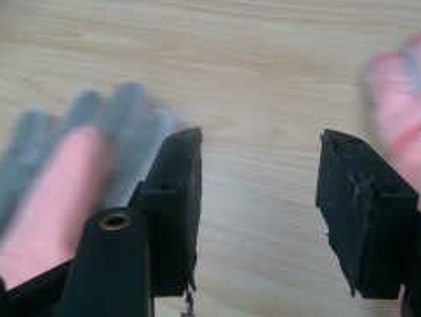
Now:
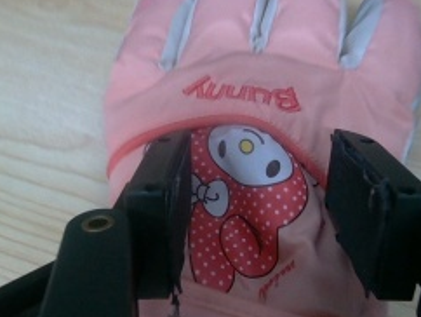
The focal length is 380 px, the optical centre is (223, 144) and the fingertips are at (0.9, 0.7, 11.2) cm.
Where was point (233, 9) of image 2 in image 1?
out of view
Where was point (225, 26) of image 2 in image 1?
out of view
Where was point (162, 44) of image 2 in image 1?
[405, 83]
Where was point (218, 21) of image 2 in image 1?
out of view
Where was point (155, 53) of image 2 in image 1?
[404, 88]
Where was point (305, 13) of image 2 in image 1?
out of view
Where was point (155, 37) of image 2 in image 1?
[398, 81]
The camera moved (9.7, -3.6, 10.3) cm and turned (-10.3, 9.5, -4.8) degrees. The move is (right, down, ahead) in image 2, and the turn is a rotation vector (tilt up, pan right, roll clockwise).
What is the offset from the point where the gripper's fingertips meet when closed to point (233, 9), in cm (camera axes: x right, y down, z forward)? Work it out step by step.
In image 1: out of view, so can't triangulate
Depth by eye: about 13.0 cm
Right of the camera = (x - centre x) * depth / focal length = (233 - 223) * 13.0 / 380 = 0.3 cm
Down from the camera = (y - centre y) * depth / focal length = (9 - 144) * 13.0 / 380 = -4.6 cm
Offset = (right, down, depth) - fingertips = (0.3, -4.6, 13.0) - (0.9, 0.7, 11.2) = (-0.6, -5.3, 1.8) cm
If I closed now, would that point be between the fingertips? no
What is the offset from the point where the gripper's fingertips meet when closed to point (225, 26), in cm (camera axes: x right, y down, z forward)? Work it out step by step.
In image 1: out of view, so can't triangulate
Depth by eye: about 12.5 cm
Right of the camera = (x - centre x) * depth / focal length = (225 - 223) * 12.5 / 380 = 0.1 cm
Down from the camera = (y - centre y) * depth / focal length = (26 - 144) * 12.5 / 380 = -3.9 cm
Offset = (right, down, depth) - fingertips = (0.1, -3.9, 12.5) - (0.9, 0.7, 11.2) = (-0.8, -4.6, 1.3) cm
If I closed now, would that point be between the fingertips? no
